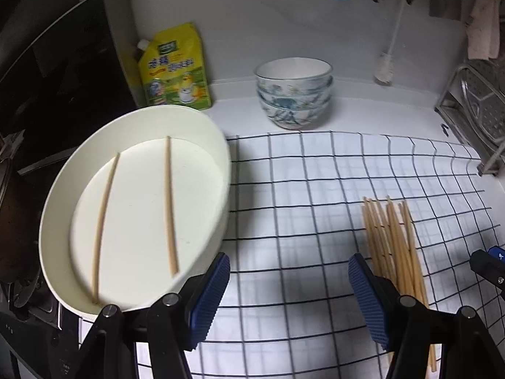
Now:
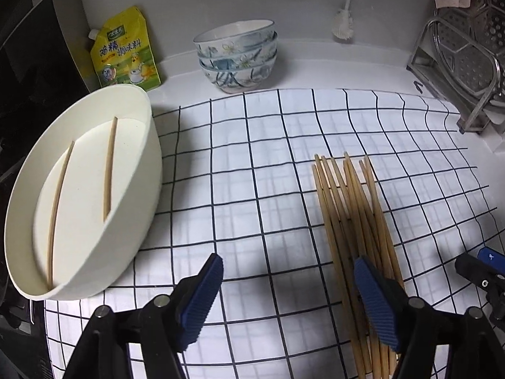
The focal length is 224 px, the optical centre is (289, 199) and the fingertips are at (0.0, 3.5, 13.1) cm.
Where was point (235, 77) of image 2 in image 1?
[294, 116]
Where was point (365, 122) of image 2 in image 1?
[402, 167]
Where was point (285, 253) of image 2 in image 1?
[340, 281]
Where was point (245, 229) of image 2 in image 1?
[306, 260]
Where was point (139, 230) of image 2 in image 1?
[212, 255]
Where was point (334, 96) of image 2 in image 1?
[378, 141]
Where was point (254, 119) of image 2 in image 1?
[310, 158]
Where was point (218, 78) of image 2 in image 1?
[277, 114]
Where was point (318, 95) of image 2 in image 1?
[365, 140]
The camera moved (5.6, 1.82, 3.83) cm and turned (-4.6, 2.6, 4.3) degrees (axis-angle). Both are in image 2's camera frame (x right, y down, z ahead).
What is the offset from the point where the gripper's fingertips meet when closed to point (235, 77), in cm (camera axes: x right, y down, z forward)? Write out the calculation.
Same point in image 1: (294, 116)
Lens distortion: too large to triangulate
Estimated depth ≈ 26.3 cm
Right of the camera ≈ -7.2 cm
Down from the camera ≈ -16.3 cm
Offset = (right, down, depth) - fingertips = (-7.2, -16.3, 26.3) - (0.0, 3.5, 13.1) = (-7.2, -19.8, 13.2) cm
Between the fingers? no
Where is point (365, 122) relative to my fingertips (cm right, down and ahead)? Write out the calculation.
Same point in image 1: (402, 167)
Lens distortion: too large to triangulate
Estimated depth ≈ 29.3 cm
Right of the camera ≈ 10.8 cm
Down from the camera ≈ -11.0 cm
Offset = (right, down, depth) - fingertips = (10.8, -11.0, 29.3) - (0.0, 3.5, 13.1) = (10.8, -14.5, 16.2) cm
Between the fingers? no
